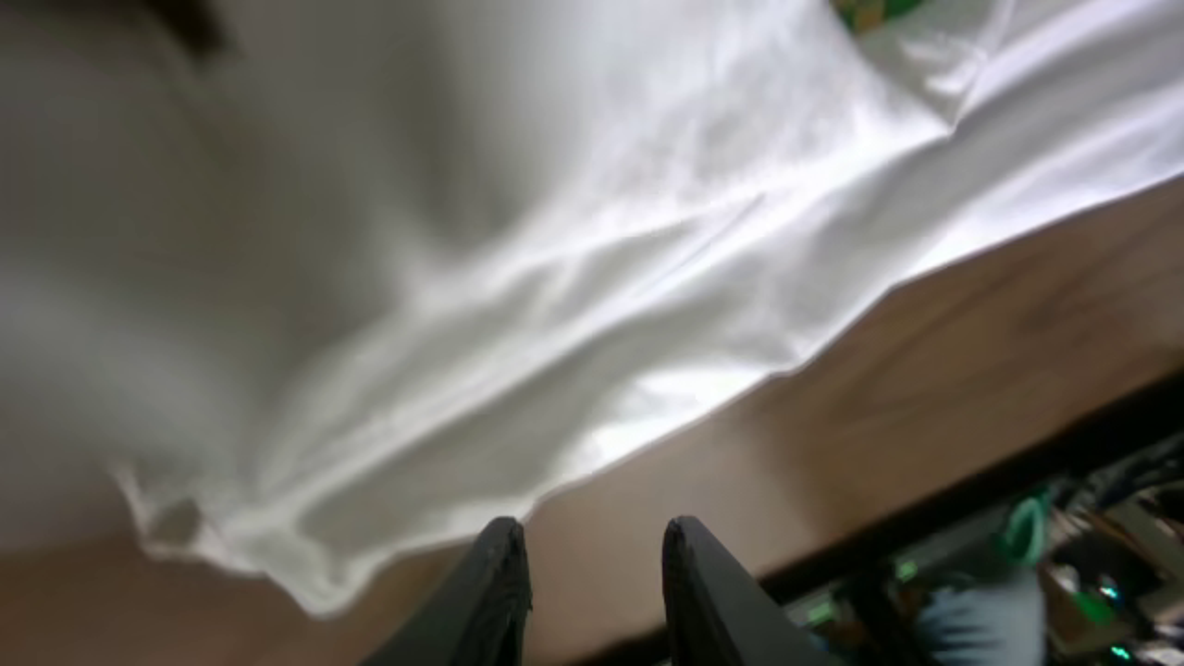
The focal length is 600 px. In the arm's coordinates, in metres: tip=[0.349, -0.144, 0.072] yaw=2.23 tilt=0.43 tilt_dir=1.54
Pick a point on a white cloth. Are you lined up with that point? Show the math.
White cloth: at (417, 250)
Spot straight below the gripper: (488, 266)
Error right in the picture: about -0.017 m
Error up in the picture: about 0.008 m
Picture right, in the arm's axes = (cos(yaw), sin(yaw)) = (cos(2.23), sin(2.23)) = (-0.612, 0.790)
Picture up, in the arm's axes = (-sin(yaw), cos(yaw)) = (-0.790, -0.612)
Move = error right * picture right + error up * picture up = -0.017 * (-0.612, 0.790) + 0.008 * (-0.790, -0.612) = (0.004, -0.018) m
New position = tip + move = (0.349, -0.144) + (0.004, -0.018) = (0.353, -0.162) m
Distance to move = sqrt(0.004^2 + (-0.018)^2) = 0.018 m
Lined up (within 0.02 m)? 0.018 < 0.02, so yes
